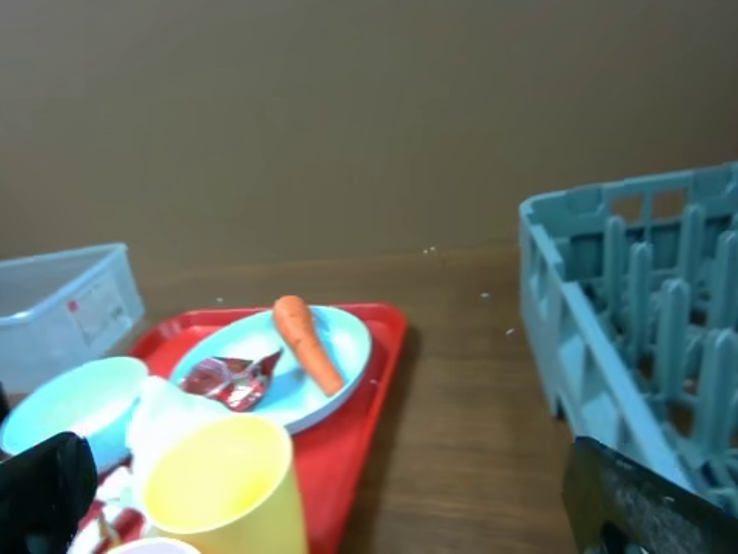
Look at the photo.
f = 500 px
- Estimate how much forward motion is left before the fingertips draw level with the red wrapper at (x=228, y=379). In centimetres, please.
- approximately 26.8 centimetres
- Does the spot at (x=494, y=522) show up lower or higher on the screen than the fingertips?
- lower
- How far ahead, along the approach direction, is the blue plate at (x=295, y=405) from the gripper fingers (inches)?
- approximately 10.0 inches
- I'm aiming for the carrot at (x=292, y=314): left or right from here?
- left
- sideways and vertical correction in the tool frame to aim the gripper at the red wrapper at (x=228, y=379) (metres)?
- left 0.081 metres; down 0.178 metres
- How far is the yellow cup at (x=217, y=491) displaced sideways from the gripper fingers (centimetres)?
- left 6.2 centimetres
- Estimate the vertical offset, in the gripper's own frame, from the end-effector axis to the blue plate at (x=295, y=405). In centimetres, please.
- down 19.3 centimetres
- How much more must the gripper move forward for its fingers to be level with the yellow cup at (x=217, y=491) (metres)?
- approximately 0.135 metres
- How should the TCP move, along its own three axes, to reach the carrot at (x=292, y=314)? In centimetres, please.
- left 3.2 centimetres; down 15.9 centimetres; forward 34.3 centimetres
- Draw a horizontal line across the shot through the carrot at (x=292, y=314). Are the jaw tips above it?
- no
